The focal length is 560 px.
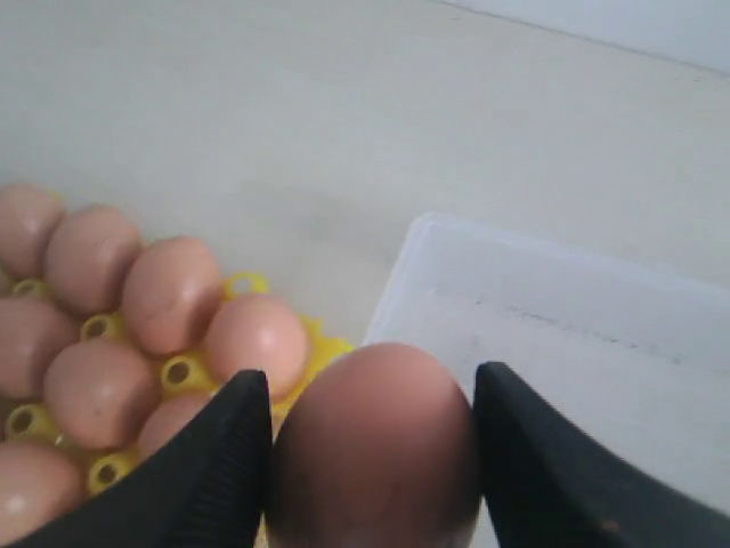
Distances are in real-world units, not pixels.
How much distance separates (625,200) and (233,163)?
238mm

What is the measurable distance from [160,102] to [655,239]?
0.330 metres

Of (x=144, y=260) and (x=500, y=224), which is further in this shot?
(x=500, y=224)

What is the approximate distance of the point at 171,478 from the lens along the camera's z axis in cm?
7.7

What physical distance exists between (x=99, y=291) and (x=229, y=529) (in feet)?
0.622

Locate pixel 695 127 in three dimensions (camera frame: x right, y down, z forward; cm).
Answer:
(20.0, -7.5, 34.1)

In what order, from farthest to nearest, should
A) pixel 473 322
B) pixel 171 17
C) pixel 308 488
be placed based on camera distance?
pixel 171 17 → pixel 473 322 → pixel 308 488

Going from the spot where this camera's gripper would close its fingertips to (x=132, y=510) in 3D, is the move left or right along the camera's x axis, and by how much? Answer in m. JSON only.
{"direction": "left", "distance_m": 0.030}

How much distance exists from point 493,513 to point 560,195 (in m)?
0.250

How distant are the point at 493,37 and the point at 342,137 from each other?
0.135 meters

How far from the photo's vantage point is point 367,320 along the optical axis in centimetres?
29.8

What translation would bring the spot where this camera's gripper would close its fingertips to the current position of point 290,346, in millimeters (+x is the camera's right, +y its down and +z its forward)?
(-31, 5, 110)

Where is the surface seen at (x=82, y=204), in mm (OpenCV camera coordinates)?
(-177, -30, 359)

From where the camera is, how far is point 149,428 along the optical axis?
0.714 feet

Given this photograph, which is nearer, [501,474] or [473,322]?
[501,474]

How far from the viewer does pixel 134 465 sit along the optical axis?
0.224 metres

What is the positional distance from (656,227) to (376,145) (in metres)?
0.168

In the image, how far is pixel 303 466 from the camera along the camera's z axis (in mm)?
98

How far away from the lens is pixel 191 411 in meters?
0.217

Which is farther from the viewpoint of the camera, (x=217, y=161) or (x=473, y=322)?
(x=217, y=161)

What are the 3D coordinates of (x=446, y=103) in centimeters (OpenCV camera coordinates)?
(5.5, -9.8, 37.2)

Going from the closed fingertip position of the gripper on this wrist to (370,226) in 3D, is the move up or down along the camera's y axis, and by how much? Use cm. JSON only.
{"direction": "up", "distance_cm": 4.9}

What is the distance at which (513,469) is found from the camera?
93 mm

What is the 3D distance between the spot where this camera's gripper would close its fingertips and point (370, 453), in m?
0.025

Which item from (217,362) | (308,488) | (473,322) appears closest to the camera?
(308,488)

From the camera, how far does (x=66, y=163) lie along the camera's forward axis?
1.240 ft

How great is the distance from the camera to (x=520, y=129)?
354 millimetres
